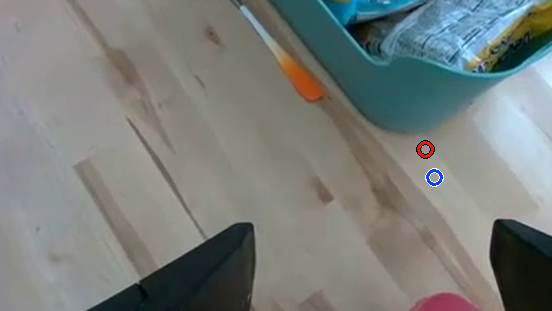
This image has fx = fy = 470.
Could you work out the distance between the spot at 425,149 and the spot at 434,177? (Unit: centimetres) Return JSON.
{"result_cm": 2.2}

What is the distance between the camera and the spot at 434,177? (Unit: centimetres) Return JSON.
{"result_cm": 33.5}

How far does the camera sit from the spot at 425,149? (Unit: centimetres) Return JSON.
{"result_cm": 34.2}

